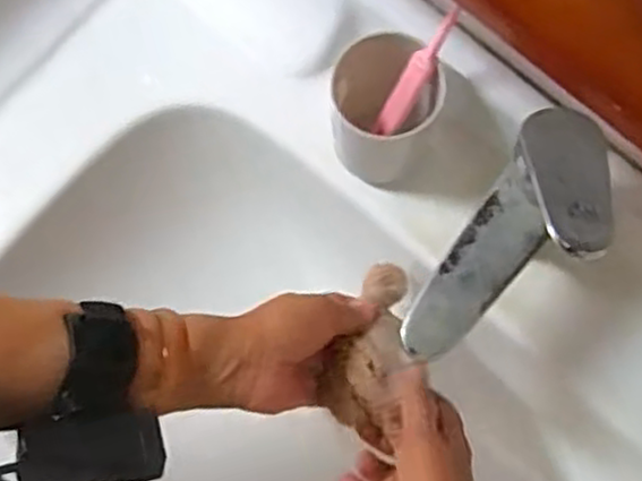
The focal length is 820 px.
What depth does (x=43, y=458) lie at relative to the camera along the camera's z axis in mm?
398

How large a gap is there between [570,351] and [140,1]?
425mm

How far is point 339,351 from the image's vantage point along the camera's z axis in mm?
525

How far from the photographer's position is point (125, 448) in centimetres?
40.9

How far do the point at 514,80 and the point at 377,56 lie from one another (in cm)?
9.6

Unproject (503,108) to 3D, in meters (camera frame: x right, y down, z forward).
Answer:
(0.123, -0.088, 0.557)

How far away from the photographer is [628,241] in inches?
21.87

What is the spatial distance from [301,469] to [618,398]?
0.285 m

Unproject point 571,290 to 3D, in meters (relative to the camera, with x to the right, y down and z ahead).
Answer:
(0.180, 0.037, 0.582)

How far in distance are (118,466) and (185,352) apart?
7.4 cm

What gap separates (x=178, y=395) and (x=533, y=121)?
0.254 metres

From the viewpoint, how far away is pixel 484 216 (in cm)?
47.8

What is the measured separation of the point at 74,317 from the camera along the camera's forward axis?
0.432 m

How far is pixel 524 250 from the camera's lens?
1.564ft

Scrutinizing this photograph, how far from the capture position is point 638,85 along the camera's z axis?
295mm

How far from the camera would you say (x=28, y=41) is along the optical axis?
63.7 centimetres

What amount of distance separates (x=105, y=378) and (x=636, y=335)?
1.236ft

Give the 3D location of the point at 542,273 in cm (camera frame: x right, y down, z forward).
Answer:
(15.9, 2.5, 58.1)
